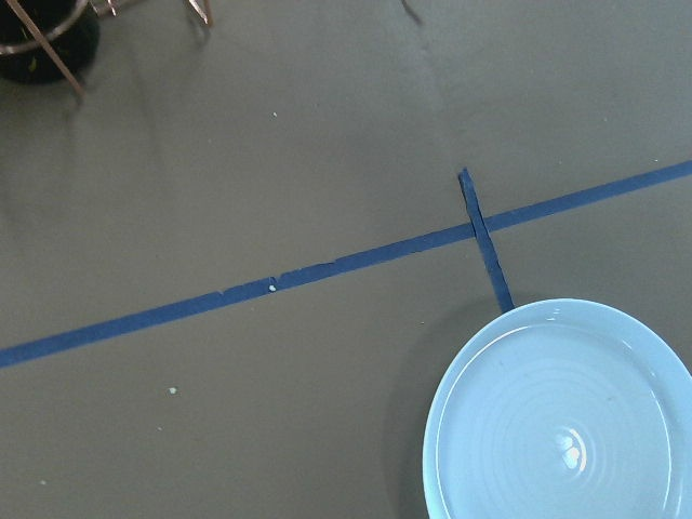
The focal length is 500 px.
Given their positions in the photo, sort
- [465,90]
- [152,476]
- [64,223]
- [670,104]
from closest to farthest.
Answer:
1. [152,476]
2. [64,223]
3. [465,90]
4. [670,104]

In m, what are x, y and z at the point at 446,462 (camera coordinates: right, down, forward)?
(0.054, 0.108, 0.272)

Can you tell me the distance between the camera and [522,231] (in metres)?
0.324

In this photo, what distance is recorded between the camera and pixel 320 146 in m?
0.314

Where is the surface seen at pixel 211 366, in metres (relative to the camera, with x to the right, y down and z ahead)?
(-0.073, 0.056, 0.272)

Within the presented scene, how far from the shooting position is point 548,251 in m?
0.324

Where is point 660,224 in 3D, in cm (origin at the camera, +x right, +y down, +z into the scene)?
(21.3, -2.6, 34.0)

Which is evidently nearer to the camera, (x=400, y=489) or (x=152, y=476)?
(x=152, y=476)

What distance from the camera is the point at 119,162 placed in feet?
0.950

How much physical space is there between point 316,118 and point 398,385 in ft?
0.563

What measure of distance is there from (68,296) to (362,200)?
0.174 meters

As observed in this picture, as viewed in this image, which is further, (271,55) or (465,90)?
(465,90)

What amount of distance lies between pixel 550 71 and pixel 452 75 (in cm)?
7.4

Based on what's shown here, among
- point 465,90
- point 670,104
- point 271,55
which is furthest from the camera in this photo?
point 670,104

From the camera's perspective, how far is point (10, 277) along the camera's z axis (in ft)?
0.875

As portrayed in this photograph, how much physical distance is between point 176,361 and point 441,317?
154 mm

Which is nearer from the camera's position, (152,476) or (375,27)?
(152,476)

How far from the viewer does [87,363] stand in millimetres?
261

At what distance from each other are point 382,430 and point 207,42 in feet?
0.844

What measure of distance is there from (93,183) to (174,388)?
0.125 metres

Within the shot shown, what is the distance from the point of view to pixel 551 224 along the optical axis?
0.328m

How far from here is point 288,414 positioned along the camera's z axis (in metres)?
0.276

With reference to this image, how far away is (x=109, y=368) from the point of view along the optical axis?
26.3 cm
